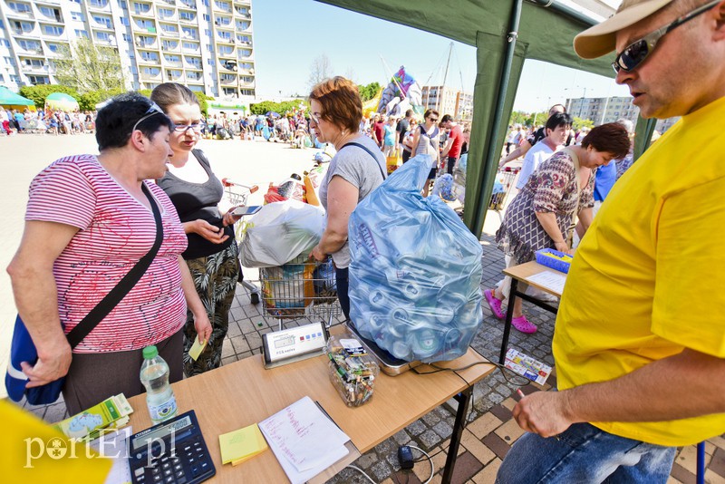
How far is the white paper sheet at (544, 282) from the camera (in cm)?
241.4
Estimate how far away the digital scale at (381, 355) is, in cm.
143.8
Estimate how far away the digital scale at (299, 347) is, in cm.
152.1
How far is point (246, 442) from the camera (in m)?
1.07
